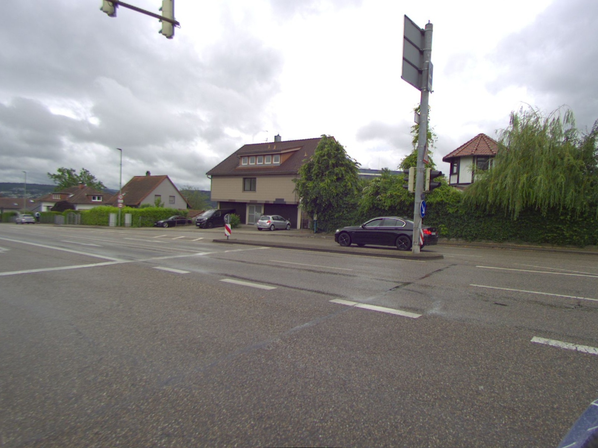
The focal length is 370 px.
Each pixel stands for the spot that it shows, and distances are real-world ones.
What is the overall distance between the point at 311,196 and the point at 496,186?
12.7 m

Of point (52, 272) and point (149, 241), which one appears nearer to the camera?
point (52, 272)

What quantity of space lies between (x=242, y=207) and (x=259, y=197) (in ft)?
13.4

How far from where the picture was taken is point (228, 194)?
144 ft

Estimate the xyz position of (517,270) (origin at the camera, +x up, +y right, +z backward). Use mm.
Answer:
(-1168, 5683, -9546)

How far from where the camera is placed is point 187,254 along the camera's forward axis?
13.4m

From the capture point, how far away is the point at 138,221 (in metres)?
42.2

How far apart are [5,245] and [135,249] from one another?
7180 mm

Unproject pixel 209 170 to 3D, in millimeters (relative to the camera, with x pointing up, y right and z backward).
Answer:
(6409, -11080, -45970)

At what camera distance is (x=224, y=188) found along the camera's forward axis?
44.3 m

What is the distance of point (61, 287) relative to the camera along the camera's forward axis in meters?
7.40

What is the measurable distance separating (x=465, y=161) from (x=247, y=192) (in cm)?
2291

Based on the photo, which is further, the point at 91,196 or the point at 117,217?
the point at 91,196

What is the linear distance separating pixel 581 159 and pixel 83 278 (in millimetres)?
22576

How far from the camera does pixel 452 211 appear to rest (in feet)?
77.2

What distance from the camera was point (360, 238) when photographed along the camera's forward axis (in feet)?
56.7

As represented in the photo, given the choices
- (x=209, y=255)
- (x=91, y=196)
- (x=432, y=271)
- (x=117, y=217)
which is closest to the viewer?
(x=432, y=271)

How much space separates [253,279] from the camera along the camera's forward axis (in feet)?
27.3

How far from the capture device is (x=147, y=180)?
55202 millimetres

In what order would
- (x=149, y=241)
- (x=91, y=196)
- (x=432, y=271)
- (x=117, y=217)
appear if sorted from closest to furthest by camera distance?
1. (x=432, y=271)
2. (x=149, y=241)
3. (x=117, y=217)
4. (x=91, y=196)

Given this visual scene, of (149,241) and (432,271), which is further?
(149,241)

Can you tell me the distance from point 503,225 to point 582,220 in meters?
3.88

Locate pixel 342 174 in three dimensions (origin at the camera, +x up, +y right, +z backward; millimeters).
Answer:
(3765, 3506, -29390)
